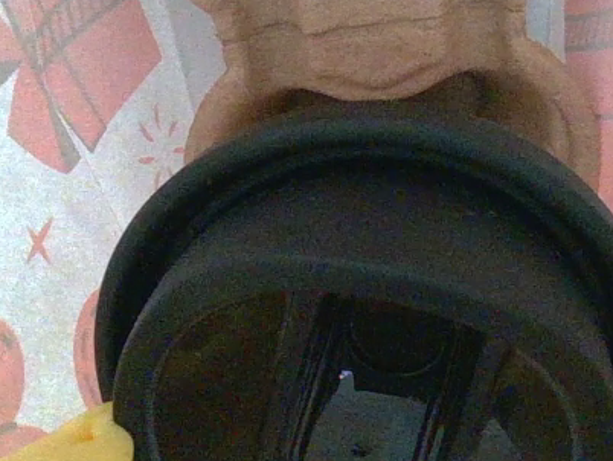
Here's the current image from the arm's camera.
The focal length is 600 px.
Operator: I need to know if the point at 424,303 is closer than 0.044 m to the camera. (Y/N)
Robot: N.
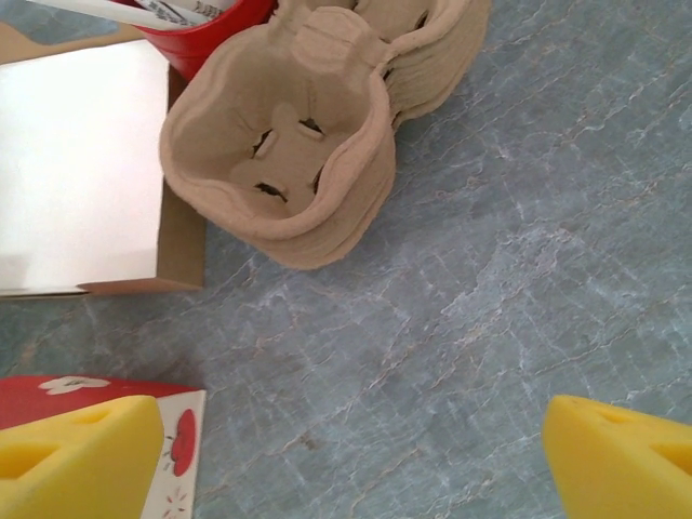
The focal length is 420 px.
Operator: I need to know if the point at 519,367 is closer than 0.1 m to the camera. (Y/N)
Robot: N.
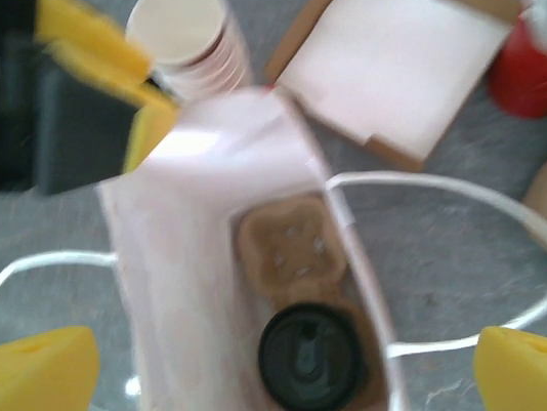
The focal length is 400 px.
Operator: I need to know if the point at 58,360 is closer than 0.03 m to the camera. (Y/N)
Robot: N.
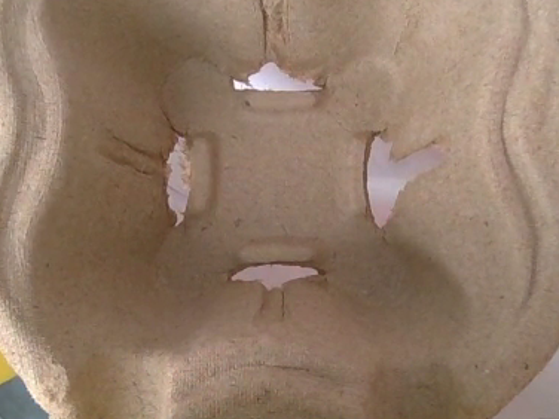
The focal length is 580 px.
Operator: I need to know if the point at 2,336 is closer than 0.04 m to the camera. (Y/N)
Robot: N.
